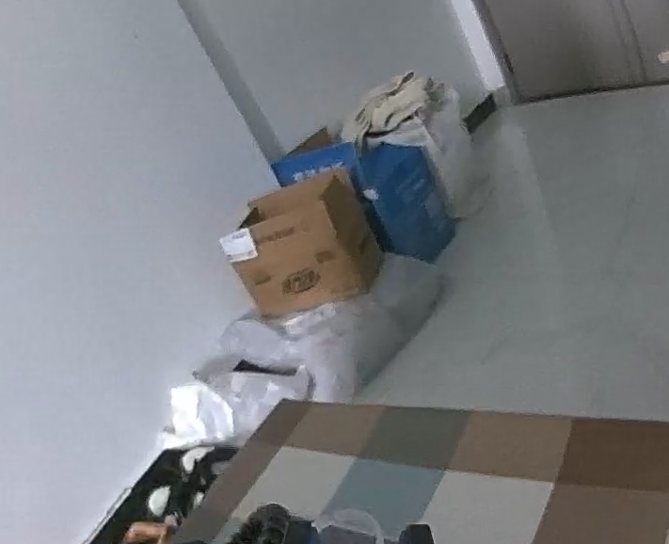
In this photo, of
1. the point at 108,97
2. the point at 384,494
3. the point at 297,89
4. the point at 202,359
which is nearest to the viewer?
the point at 384,494

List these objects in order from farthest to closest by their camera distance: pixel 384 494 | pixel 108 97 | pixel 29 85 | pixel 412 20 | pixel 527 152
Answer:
pixel 412 20 > pixel 527 152 > pixel 108 97 > pixel 29 85 > pixel 384 494

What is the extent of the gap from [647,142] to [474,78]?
944mm

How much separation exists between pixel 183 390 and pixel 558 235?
3.006ft

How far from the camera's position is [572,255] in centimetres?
121.6

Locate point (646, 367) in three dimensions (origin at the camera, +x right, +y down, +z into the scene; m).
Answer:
(0.507, 0.137, 0.839)

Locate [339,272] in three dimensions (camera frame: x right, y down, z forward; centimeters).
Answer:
(0.9, 0.1, 117.2)

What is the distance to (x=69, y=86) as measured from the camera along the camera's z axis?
104.5 cm

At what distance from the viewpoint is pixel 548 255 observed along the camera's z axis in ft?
4.135

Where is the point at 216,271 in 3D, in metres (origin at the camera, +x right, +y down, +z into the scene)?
(-0.260, -0.005, 1.278)

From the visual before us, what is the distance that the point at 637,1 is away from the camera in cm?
185.9

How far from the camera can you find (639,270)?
3.491ft

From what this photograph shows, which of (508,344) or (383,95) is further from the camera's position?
(383,95)

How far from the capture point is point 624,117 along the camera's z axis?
1.828 metres

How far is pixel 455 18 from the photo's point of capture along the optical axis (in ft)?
7.438

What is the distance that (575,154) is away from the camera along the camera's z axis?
5.542ft

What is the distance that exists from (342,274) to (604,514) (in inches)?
37.64

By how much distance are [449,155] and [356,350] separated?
0.677 metres

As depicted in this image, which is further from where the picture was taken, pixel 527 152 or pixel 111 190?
pixel 527 152

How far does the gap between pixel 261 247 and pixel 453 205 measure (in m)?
0.605

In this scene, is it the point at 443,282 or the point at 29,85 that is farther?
the point at 443,282

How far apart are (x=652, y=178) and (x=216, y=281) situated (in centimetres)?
113.5

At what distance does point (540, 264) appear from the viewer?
124.4 centimetres
